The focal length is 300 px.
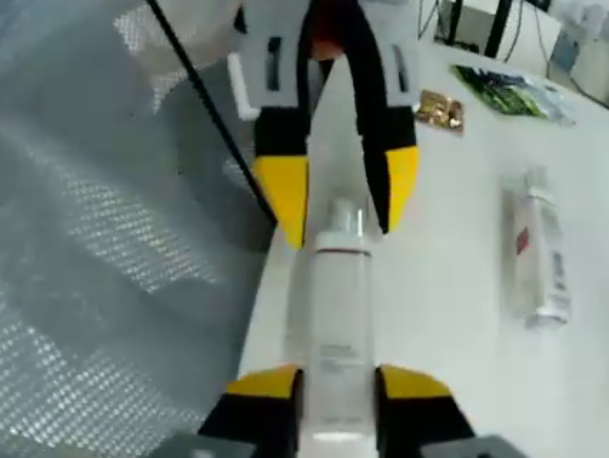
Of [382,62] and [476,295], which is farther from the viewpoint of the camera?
[476,295]

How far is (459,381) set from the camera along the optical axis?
0.122m

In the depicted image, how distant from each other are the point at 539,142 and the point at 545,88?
0.203 metres

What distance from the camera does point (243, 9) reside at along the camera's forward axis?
10.4cm

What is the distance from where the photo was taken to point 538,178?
0.163 meters

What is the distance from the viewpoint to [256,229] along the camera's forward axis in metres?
0.193

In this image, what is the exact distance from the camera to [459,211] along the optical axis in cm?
18.3

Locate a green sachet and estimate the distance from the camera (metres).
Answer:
(513,89), 0.291 metres

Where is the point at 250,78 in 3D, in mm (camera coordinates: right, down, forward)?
(-24, -64, 116)

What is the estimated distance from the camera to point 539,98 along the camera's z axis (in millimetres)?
288

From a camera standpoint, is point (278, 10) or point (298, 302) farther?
point (298, 302)

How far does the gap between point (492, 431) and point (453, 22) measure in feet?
5.609

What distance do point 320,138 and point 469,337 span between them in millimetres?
177

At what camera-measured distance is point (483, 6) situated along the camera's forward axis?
1.152 meters

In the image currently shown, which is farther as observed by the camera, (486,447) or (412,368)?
(412,368)

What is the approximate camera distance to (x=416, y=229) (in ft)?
0.576

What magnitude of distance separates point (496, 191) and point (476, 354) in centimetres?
12.8

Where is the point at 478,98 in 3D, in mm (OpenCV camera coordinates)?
(191, -150, 272)
